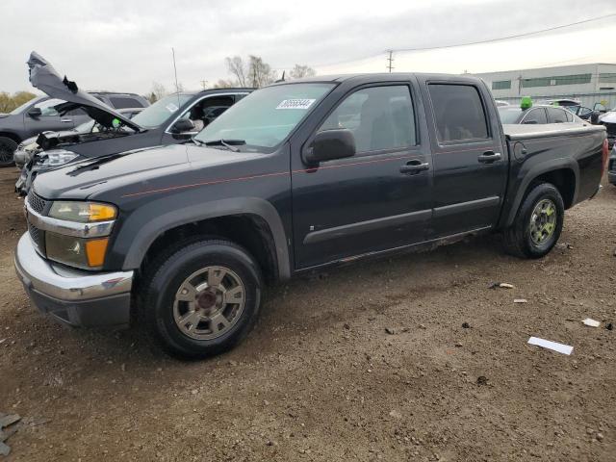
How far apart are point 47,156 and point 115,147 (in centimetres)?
86

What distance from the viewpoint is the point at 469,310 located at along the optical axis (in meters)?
3.81

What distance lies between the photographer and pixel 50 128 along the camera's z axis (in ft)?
39.3

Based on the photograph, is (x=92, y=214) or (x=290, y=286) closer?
(x=92, y=214)

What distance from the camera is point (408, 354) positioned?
315 centimetres

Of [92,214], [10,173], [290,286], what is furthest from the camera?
[10,173]

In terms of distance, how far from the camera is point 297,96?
3709 millimetres

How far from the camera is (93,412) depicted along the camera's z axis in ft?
8.68

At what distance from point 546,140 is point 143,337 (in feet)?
13.6

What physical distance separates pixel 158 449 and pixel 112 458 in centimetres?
22

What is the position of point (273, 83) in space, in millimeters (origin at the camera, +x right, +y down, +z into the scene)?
(-320, -1385, 4422)

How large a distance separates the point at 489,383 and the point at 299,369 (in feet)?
3.78

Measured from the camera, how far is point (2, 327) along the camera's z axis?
12.0 feet

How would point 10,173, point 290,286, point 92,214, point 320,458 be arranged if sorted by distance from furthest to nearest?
point 10,173 > point 290,286 > point 92,214 > point 320,458

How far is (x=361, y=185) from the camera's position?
3.48 metres

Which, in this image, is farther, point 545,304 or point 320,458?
point 545,304

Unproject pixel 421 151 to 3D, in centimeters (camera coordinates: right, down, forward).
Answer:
(91, -64, 381)

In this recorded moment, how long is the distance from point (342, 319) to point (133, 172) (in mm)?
1875

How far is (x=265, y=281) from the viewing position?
3.50m

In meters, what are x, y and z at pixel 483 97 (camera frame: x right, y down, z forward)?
(1.64, -1.24, 4.40)

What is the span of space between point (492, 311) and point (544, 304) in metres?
0.48

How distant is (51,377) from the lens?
299 centimetres

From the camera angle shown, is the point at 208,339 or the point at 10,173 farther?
the point at 10,173
